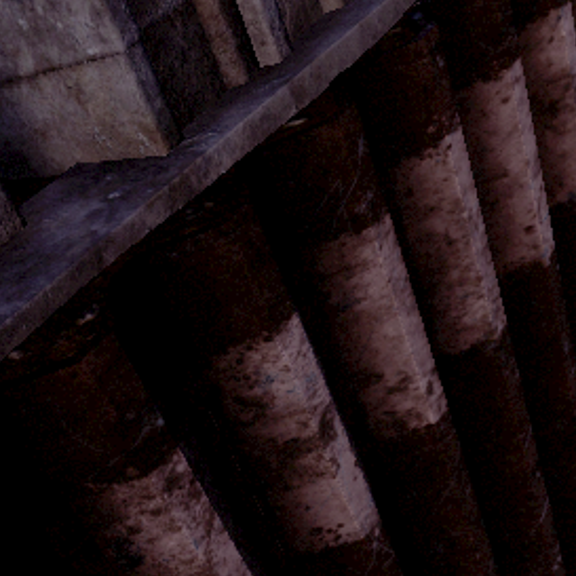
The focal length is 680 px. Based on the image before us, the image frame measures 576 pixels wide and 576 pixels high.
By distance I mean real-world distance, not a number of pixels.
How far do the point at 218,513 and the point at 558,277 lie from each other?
2.11 metres

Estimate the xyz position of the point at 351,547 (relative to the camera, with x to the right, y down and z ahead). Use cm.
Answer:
(18, 83, 232)

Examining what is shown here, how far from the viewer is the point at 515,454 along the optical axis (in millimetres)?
3241

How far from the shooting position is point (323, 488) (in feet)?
7.07

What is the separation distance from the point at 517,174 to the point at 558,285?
64 cm

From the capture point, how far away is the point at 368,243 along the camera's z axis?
2.13 meters

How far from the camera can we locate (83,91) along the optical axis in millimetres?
2004

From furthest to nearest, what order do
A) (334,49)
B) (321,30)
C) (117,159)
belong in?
1. (321,30)
2. (334,49)
3. (117,159)

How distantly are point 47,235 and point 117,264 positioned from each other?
0.96ft

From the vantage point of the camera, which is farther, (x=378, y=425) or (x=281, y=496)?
(x=378, y=425)

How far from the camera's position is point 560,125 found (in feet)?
10.6

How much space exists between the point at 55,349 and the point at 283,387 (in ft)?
2.25

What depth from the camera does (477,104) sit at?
2710 mm

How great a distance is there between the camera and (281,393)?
1929mm

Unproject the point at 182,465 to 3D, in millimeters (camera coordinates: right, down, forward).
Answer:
(-261, 420, 1619)

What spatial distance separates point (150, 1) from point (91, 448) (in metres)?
1.33

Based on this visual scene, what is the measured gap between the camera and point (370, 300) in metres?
2.24

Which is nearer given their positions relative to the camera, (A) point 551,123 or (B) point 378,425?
(B) point 378,425

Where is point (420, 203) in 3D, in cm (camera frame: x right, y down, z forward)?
(43, -30, 249)

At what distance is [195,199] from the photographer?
1899 mm

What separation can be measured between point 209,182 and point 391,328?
30.9 inches

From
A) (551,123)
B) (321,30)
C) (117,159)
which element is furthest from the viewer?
(551,123)
